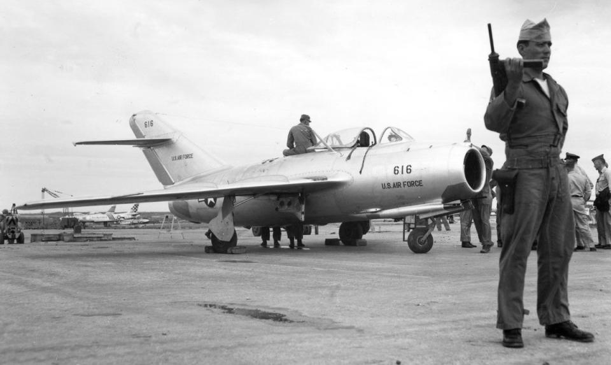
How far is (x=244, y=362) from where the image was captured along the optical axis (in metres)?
3.35

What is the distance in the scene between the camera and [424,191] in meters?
12.1

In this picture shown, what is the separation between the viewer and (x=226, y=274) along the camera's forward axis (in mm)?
8383

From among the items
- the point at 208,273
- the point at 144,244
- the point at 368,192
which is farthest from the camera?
the point at 144,244

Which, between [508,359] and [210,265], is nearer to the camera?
[508,359]

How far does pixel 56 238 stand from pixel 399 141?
14.3 m

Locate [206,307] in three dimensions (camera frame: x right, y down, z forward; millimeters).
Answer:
(-882, 1112, 5340)

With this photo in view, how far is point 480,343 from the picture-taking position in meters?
3.84

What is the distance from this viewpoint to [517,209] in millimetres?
4082

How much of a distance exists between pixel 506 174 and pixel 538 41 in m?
0.98

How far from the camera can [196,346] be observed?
374 cm

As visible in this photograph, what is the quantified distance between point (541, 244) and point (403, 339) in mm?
1204

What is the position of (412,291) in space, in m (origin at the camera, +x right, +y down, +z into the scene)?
(1.14, 1.16, 6.36)

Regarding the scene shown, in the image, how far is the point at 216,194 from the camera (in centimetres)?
1341

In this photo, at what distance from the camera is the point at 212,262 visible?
34.6ft

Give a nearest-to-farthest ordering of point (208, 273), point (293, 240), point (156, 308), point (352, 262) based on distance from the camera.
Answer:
point (156, 308) → point (208, 273) → point (352, 262) → point (293, 240)

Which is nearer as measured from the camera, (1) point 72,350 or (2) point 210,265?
(1) point 72,350

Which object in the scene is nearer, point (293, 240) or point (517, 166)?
point (517, 166)

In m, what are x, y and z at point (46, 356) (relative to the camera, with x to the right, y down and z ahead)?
(-1.51, 1.01, 3.48)

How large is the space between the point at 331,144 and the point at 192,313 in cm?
990

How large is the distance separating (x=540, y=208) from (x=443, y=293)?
233 cm

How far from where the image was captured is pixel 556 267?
4133 millimetres

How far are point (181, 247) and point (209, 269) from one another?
736 cm
